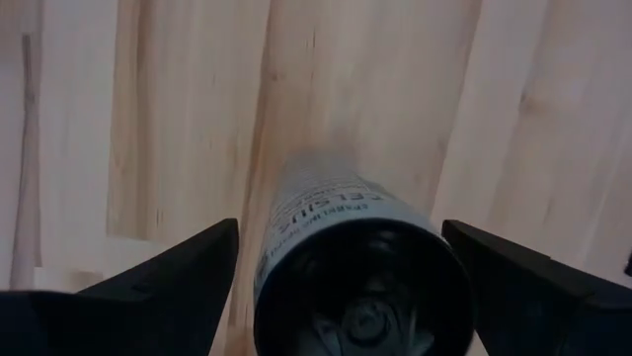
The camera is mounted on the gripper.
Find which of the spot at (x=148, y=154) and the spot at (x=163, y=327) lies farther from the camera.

That's the spot at (x=148, y=154).

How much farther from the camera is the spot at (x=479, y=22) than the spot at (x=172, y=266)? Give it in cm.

14.8 centimeters.

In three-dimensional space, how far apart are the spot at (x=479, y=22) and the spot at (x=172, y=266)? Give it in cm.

24.1 centimeters

